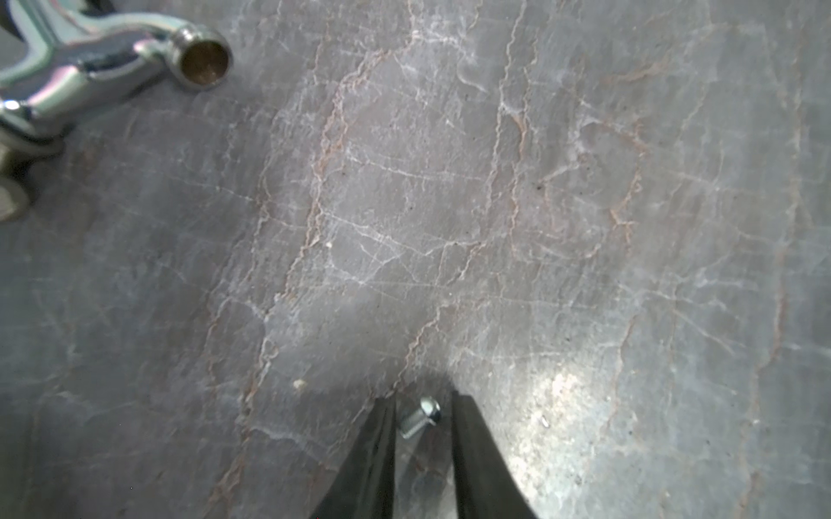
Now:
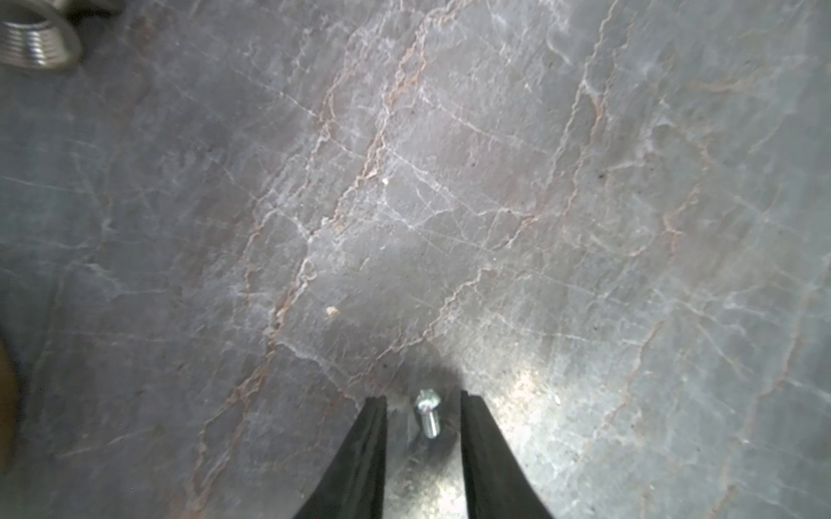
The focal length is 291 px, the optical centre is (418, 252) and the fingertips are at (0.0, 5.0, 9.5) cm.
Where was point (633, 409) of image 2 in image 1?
[627, 414]
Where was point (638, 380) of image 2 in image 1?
[625, 383]
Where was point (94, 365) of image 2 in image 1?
[76, 493]
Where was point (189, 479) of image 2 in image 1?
out of view
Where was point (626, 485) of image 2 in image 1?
[639, 499]
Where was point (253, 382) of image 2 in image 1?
[233, 475]
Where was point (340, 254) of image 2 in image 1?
[297, 326]
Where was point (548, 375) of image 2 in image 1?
[529, 399]
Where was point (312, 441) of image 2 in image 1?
[302, 518]
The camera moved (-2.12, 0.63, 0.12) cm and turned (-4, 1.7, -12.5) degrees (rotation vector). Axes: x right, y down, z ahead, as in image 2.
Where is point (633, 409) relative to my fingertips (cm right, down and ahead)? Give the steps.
Match in image 1: (627, 414)
Lens distortion: small
Corrected for the turn = (627, 414) rotated by (4, -1.7, 12.5) degrees = (571, 423)
Shift in x = 571 − 633 = -62 px
Pixels from centre = 571 − 418 = 153 px
Depth = (focal length × move right − pixels from centre × move ahead) / shift = (291 × (-2.12) − 153 × 0.12) / (-62) = (-616.92 − 18.36) / (-62) = -635.28 / (-62) = 10.2 cm
Right of the camera ≈ 7.6 cm
Down from the camera ≈ 5.2 cm
From the fingertips = (right, down, depth) − fingertips = (7.6, 5.2, 10.2) − (0.0, 5.0, 9.5) = (7.6, 0.2, 0.7) cm
Would closing now pinch that exact spot? no
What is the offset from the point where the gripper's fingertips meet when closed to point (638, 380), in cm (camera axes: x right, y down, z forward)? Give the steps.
Match in image 1: (625, 383)
Lens distortion: small
Corrected for the turn = (625, 383) rotated by (4, -1.7, 12.5) degrees = (577, 395)
Shift in x = 577 − 638 = -61 px
Pixels from centre = 577 − 418 = 159 px
Depth = (focal length × move right − pixels from centre × move ahead) / shift = (291 × (-2.12) − 159 × 0.12) / (-61) = (-616.92 − 19.08) / (-61) = -636 / (-61) = 10.4 cm
Right of the camera ≈ 7.9 cm
Down from the camera ≈ 4.3 cm
From the fingertips = (right, down, depth) − fingertips = (7.9, 4.3, 10.4) − (0.0, 5.0, 9.5) = (7.9, -0.7, 0.9) cm
Would closing now pinch that exact spot? no
